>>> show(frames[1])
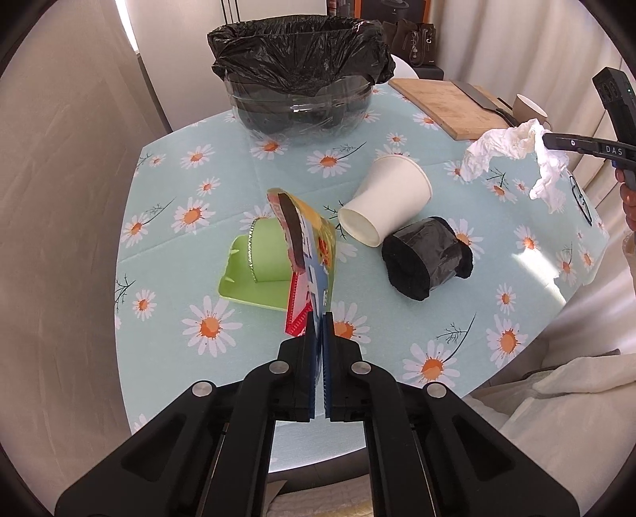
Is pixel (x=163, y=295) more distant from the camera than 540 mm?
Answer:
No
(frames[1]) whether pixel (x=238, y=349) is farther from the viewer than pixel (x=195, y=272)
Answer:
No
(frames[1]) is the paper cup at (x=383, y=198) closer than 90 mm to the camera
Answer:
No
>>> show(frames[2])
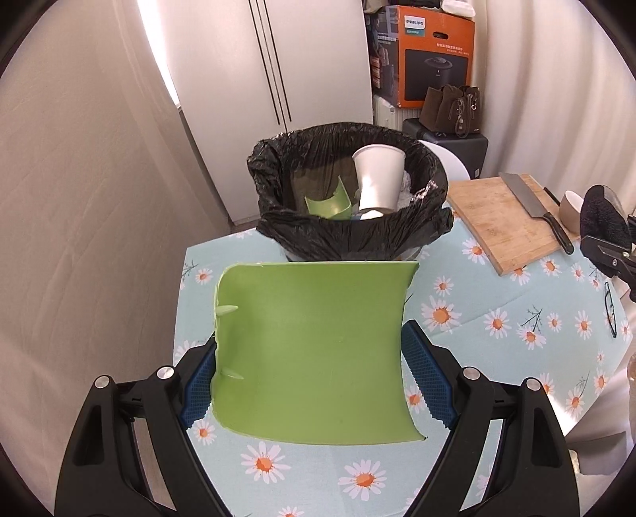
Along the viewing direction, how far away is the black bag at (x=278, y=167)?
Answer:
I'd say 331 mm.
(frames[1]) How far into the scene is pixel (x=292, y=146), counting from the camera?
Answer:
Around 349 mm.
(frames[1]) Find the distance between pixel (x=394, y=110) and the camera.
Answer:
Around 404 mm.
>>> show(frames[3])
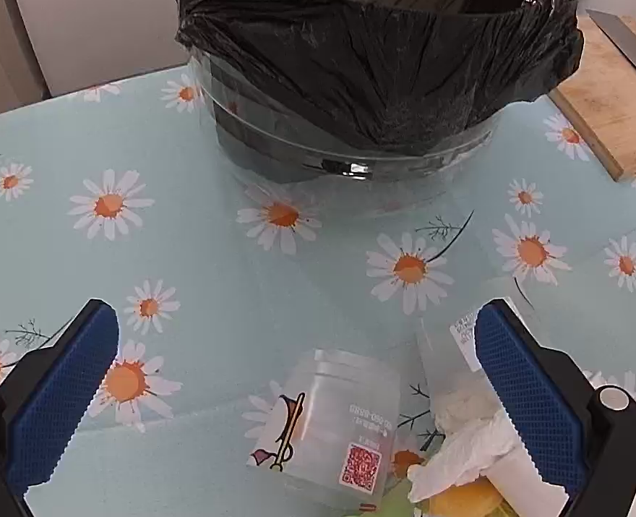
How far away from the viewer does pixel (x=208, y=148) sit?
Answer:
344 mm from the camera.
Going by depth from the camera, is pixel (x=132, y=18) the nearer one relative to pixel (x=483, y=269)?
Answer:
No
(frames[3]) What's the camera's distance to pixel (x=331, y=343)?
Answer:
It's 281 mm away.
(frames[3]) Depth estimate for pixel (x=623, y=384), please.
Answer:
Looks like 276 mm.
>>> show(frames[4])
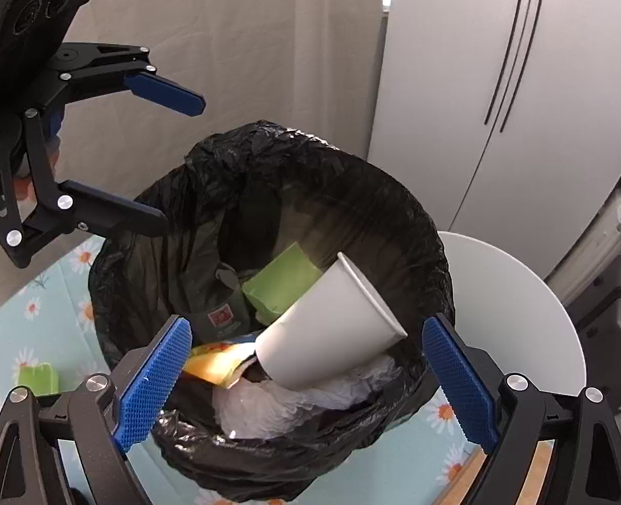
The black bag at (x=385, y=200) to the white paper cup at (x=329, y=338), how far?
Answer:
Approximately 119 mm.
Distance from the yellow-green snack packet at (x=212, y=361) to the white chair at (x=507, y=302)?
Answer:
Straight line: 343 mm.
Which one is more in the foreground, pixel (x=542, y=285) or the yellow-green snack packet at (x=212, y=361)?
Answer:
Looks like the yellow-green snack packet at (x=212, y=361).
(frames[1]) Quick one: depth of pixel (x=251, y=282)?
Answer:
It's roughly 239 mm from the lens.
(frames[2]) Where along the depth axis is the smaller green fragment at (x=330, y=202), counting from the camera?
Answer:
447 mm from the camera.
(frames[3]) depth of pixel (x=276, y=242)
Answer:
Close to 311 mm.
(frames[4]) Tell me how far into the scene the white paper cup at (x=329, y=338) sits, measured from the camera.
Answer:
The depth is 189 mm.
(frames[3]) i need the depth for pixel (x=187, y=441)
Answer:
I'd say 243 mm.
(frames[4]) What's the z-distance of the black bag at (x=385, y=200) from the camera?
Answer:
Somewhere near 244 mm.
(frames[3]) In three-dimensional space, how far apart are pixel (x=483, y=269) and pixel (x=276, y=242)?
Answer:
Roughly 152 mm in a straight line.
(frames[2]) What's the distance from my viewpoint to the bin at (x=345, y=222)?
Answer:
About 224 mm.
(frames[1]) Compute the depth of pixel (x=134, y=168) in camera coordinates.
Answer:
It's about 673 mm away.
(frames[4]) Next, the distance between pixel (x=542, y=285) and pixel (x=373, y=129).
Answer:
About 1166 mm.
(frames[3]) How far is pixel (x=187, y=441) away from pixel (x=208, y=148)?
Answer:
It's about 223 mm.
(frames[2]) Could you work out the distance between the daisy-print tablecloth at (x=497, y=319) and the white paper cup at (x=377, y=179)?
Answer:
About 293 mm, straight-line.
